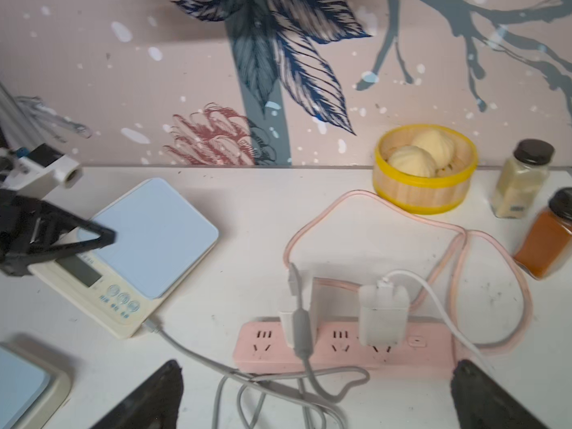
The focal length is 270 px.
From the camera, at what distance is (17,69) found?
639mm

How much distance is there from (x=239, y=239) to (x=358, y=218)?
0.196 m

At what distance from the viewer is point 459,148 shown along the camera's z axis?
1.416ft

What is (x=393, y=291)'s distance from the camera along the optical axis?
247 millimetres

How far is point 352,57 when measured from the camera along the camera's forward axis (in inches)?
18.55

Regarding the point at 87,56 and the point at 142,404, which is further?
the point at 87,56

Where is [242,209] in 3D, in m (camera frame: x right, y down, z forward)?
(-0.075, -0.008, 0.501)

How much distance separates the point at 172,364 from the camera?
0.095 metres

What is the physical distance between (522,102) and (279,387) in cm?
57.8

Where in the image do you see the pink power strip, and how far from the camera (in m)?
[345, 351], 0.273 m

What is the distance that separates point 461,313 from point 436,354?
0.262ft

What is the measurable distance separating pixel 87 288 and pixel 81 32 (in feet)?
1.550

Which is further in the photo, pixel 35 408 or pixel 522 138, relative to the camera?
pixel 522 138

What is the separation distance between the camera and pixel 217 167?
666 millimetres

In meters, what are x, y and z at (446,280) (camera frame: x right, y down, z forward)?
(0.212, 0.081, 0.336)

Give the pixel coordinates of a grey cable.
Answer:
[196, 353]

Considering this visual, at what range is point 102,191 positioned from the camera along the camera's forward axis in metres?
0.617

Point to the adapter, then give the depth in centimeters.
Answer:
(288,328), 26.2 centimeters

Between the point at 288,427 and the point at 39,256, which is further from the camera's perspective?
the point at 39,256

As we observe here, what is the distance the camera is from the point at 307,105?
1.774 feet
